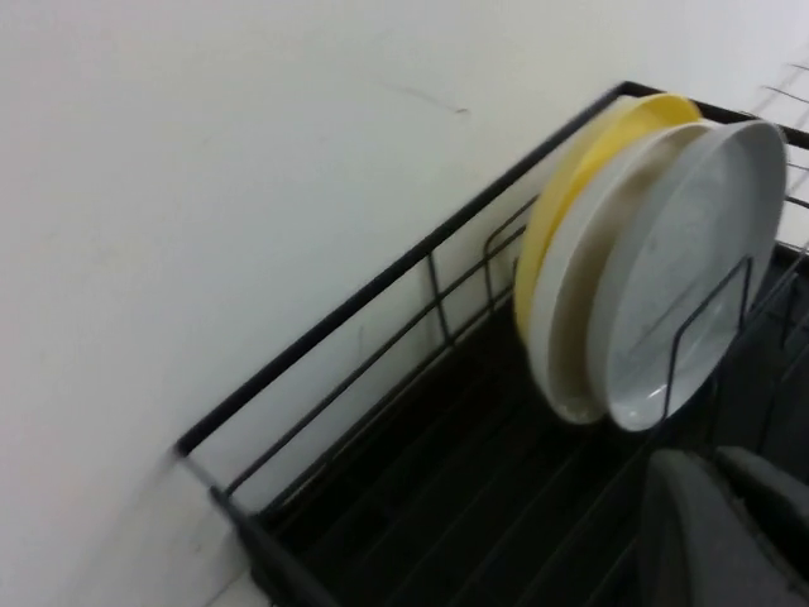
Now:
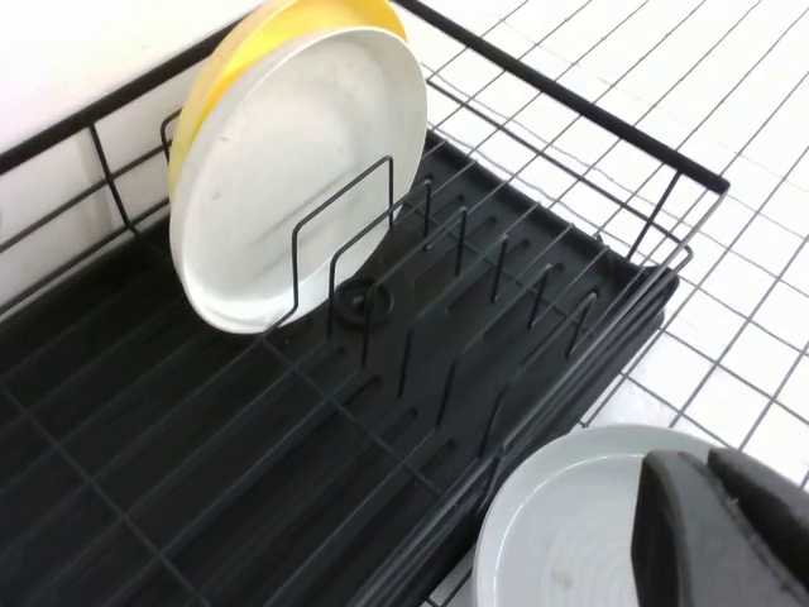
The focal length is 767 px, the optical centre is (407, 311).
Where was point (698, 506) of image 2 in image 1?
on the gripper
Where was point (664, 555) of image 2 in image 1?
on the gripper
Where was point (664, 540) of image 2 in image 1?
on the gripper
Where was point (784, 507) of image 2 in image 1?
on the gripper
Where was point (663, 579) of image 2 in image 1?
on the gripper
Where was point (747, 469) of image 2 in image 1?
on the gripper
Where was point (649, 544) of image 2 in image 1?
on the gripper
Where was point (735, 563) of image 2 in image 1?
on the gripper
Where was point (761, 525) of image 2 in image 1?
on the gripper
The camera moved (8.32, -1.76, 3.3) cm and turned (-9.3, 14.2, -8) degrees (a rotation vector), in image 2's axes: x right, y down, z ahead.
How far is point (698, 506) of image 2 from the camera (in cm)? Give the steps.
Match in image 1: it moves with the camera, so can't triangulate
Estimated depth: about 9.4 cm
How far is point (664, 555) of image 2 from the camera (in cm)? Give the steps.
Match in image 1: it moves with the camera, so can't triangulate
Estimated depth: about 10.2 cm
